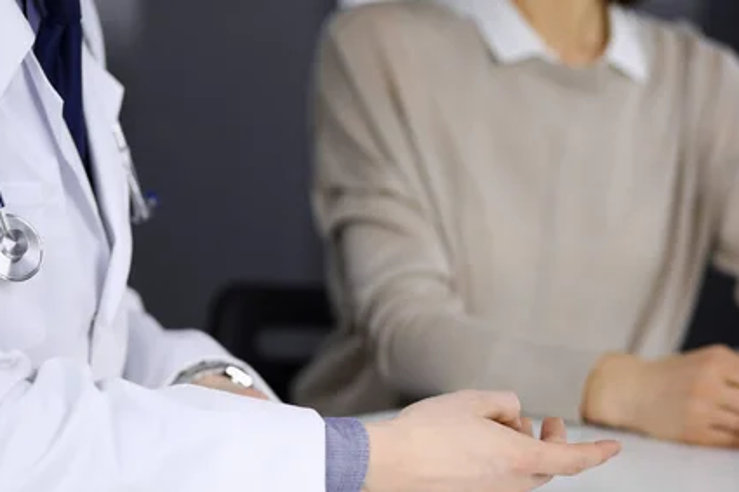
[INFO] distance from camera to the stethoscope chest piece: 5.2 feet.
[INFO] the spot at (355, 398) distance from viewpoint: 8.2 feet.
[INFO] dist the blue shirt cuff at (343, 465) to the stethoscope chest piece at (9, 247): 1.0 feet.
[INFO] larger camera distance the blue shirt cuff or the wristwatch: The wristwatch.
